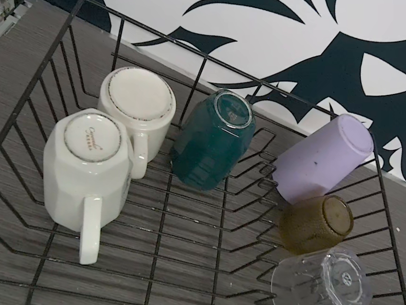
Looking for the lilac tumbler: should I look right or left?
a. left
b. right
b

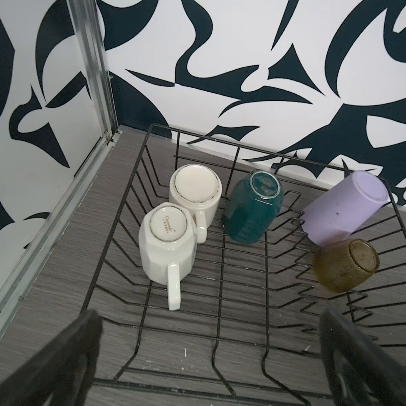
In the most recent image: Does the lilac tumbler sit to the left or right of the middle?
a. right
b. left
a

